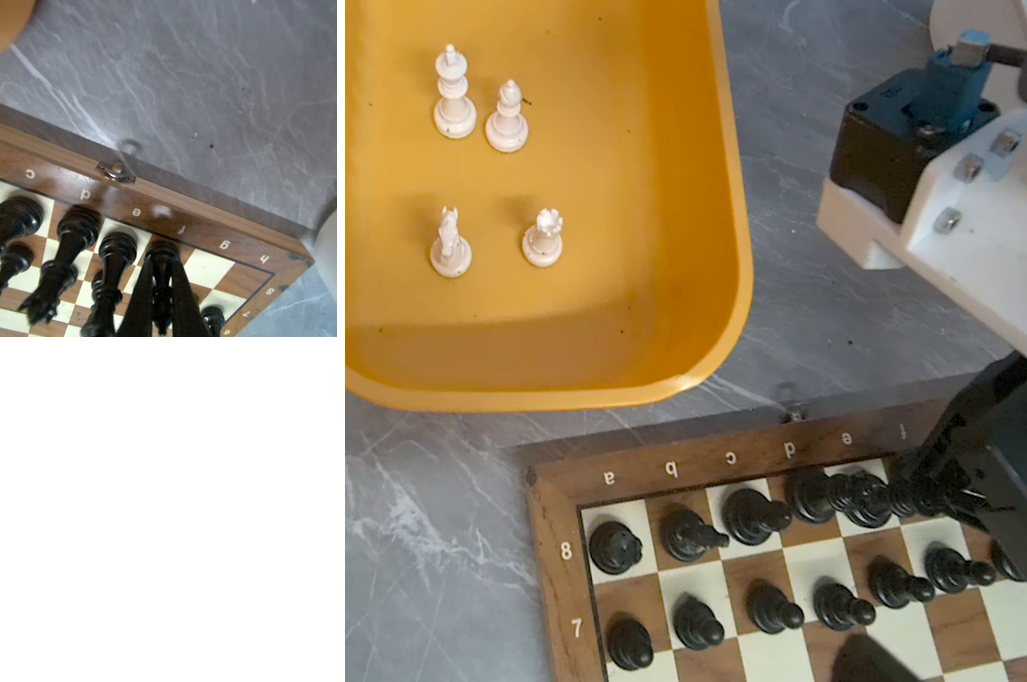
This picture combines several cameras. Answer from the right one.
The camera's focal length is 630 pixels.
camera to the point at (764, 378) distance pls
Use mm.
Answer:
303 mm
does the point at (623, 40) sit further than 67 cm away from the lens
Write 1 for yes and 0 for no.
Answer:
0
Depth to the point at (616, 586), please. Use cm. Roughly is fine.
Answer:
25 cm
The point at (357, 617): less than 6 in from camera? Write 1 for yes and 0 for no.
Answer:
0
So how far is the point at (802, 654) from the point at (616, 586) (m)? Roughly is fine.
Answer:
0.07 m
